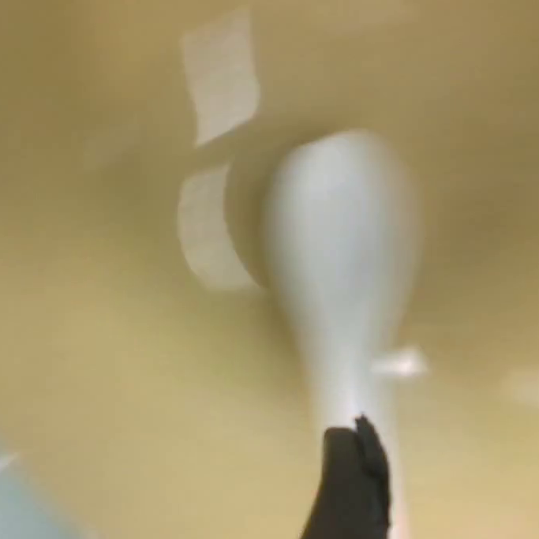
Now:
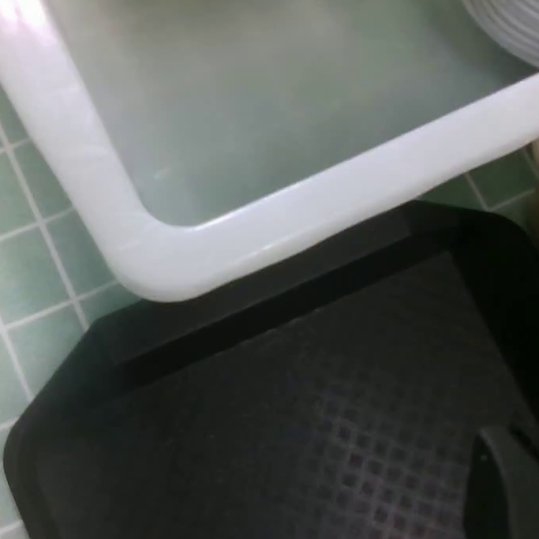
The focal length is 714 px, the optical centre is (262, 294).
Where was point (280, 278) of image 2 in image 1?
out of view
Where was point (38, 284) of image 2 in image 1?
out of view
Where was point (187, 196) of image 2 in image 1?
out of view
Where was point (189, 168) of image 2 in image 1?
out of view
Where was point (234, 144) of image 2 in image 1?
out of view
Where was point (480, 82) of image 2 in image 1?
out of view
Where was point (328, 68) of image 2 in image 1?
out of view
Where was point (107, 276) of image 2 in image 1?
out of view
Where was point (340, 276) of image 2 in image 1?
out of view
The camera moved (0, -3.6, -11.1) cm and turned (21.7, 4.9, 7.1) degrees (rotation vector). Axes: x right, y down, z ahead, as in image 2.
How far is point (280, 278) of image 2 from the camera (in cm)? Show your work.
Match in image 1: out of view, so can't triangulate
Estimated depth ≈ 36.3 cm
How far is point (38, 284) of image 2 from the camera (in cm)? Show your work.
Match in image 1: out of view, so can't triangulate
Estimated depth ≈ 38.4 cm
